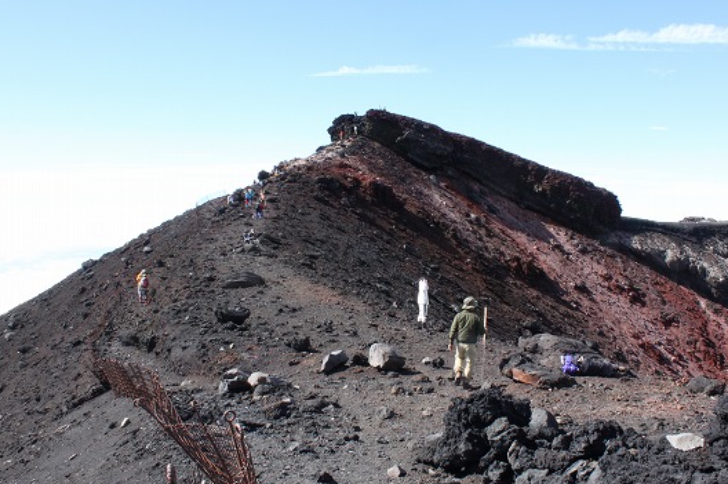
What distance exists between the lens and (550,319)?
2669 cm

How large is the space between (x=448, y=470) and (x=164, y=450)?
363 cm

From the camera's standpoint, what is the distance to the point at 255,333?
15500 millimetres

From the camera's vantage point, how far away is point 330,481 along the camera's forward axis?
331 inches

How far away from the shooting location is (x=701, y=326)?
34609 millimetres

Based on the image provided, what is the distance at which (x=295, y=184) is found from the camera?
26.8 meters

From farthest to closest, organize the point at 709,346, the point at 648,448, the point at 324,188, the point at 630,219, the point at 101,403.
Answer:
1. the point at 630,219
2. the point at 709,346
3. the point at 324,188
4. the point at 101,403
5. the point at 648,448

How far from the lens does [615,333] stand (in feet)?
98.5

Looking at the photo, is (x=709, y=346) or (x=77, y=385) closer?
(x=77, y=385)

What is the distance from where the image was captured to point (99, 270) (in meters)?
24.5

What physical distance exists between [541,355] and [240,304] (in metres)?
6.45

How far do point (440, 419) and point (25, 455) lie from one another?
24.7ft

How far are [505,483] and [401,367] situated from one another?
5140mm

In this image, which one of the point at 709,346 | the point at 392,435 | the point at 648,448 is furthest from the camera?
the point at 709,346

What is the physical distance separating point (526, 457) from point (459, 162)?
29.2 metres

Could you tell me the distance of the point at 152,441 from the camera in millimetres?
10538

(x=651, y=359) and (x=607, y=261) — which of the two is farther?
(x=607, y=261)

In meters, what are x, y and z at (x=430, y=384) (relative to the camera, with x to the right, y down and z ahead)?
(0.98, 2.09, 12.01)

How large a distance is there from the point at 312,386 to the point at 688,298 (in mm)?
29117

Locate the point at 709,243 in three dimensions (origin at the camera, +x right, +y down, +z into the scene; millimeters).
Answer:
(18105, 72, 42426)

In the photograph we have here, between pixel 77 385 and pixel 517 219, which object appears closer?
pixel 77 385

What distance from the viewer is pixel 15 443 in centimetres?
1454

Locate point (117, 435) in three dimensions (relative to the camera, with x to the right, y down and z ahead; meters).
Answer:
(-3.48, 2.73, 11.64)
